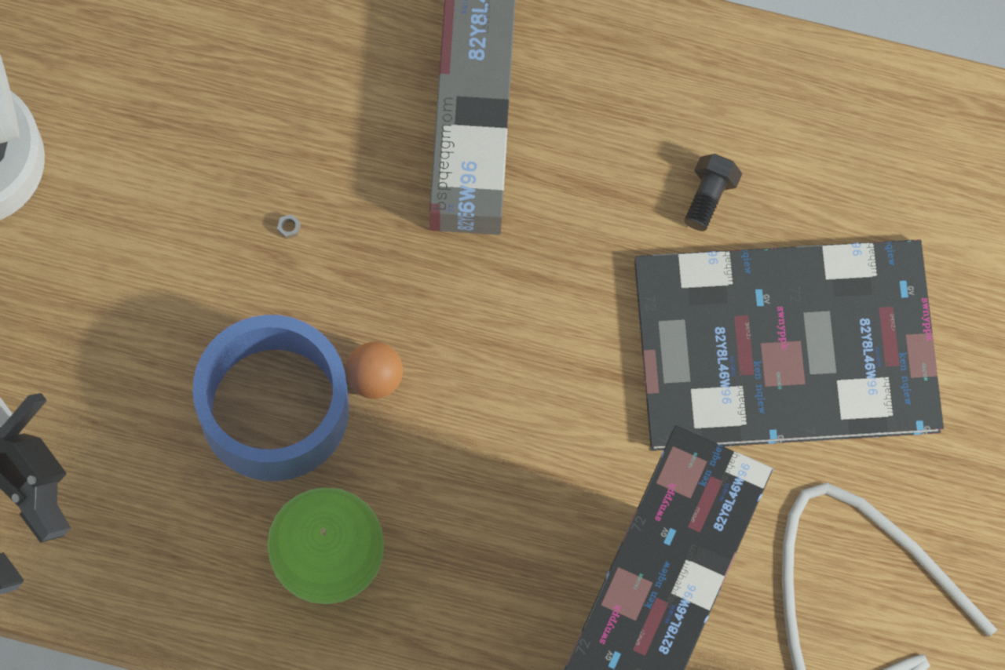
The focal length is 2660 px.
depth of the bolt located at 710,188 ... 5 feet
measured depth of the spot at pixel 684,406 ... 5 feet
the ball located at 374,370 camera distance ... 5 feet
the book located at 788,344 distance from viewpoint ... 5 feet
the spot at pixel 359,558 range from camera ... 5 feet
